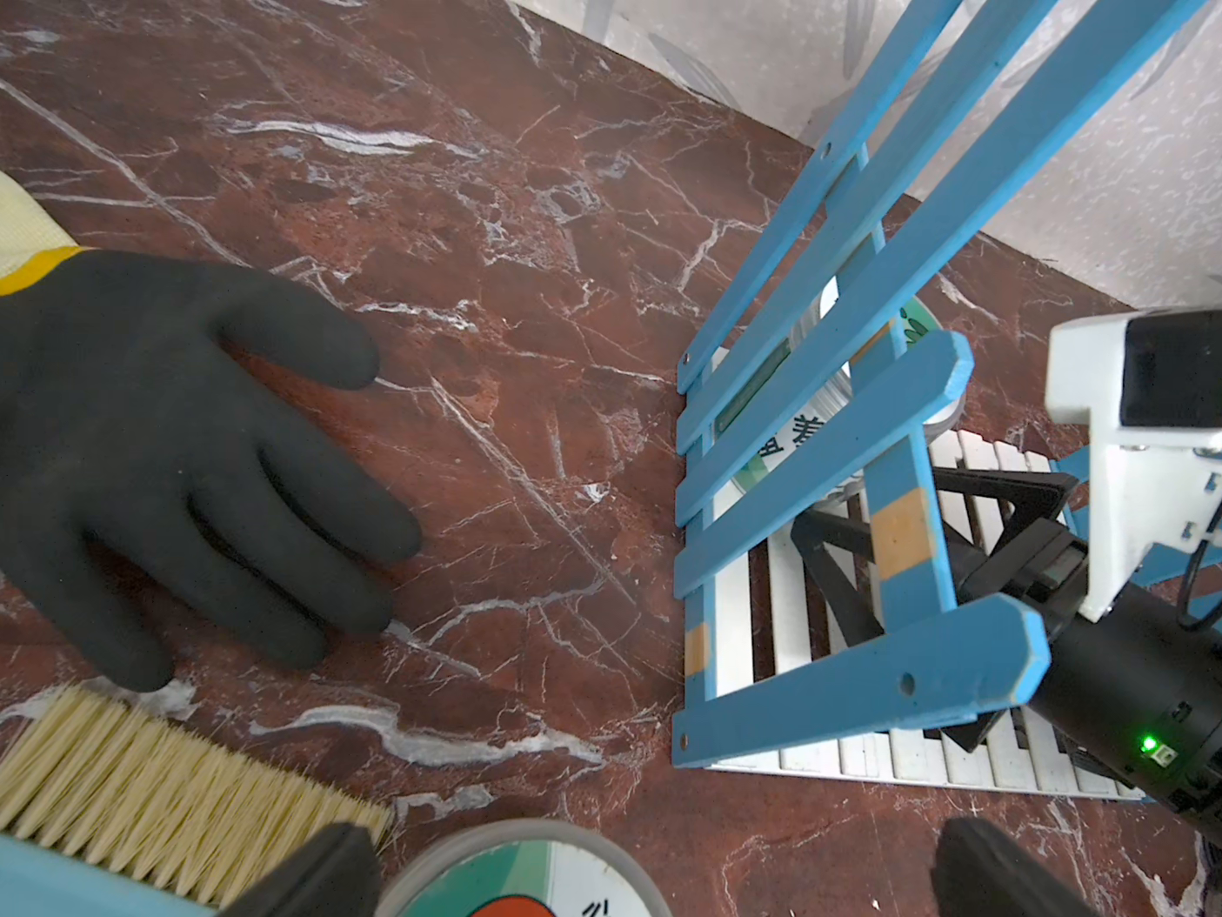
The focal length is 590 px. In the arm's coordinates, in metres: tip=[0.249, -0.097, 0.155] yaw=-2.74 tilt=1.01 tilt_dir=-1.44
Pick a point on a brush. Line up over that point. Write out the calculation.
Brush: pixel (110, 785)
Going straight down, the gripper lands at: (557, 849)
Offset right in the picture ~ -0.118 m
Offset up in the picture ~ 0.016 m
Picture right, in the arm's axes = (cos(yaw), sin(yaw)) = (cos(-2.74), sin(-2.74)) = (-0.920, -0.391)
Picture up, in the arm's axes = (-sin(yaw), cos(yaw)) = (0.391, -0.920)
Move = offset right * picture right + offset up * picture up = -0.118 * (-0.920, -0.391) + 0.016 * (0.391, -0.920) = (0.115, 0.031) m
Goal = tip + move = (0.249, -0.097) + (0.115, 0.031) = (0.364, -0.066) m
Length of the move = sqrt(0.115**2 + 0.031**2) = 0.119 m
Lined up to begin with (within 0.02 m)? 0.119 >= 0.02, so no
